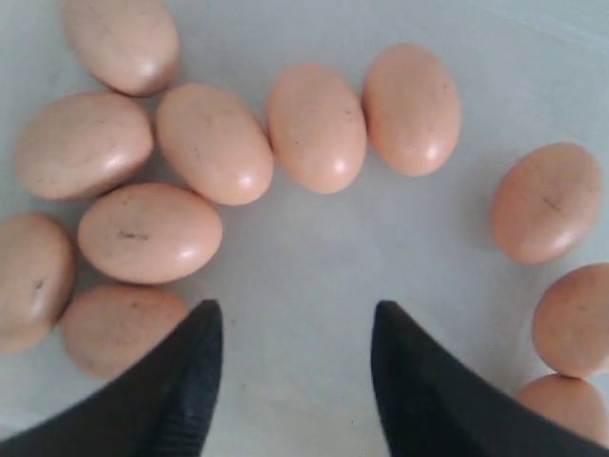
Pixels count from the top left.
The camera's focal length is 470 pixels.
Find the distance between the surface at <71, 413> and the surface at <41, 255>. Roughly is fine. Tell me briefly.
14 cm or so.
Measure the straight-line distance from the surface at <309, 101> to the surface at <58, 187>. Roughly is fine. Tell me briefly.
11 cm
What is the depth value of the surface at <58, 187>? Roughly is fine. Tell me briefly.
Estimated at 19 cm.
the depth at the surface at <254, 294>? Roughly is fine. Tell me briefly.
Looks like 24 cm.
